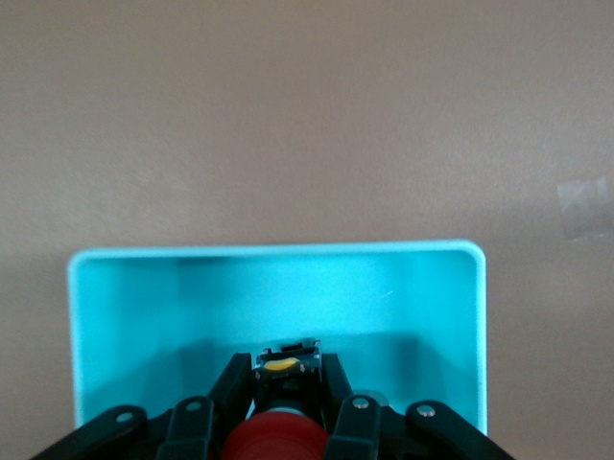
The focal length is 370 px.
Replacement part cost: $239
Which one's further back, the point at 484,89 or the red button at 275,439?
point at 484,89
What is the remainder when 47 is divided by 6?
Five
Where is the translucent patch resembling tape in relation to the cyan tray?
To the right of the tray
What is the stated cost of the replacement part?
The replacement part costs $239.
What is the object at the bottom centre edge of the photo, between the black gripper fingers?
It is a rounded red cap, resembling a mushroom-style push button.
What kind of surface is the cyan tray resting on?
The tray is resting on a plain, brownish-beige surface.
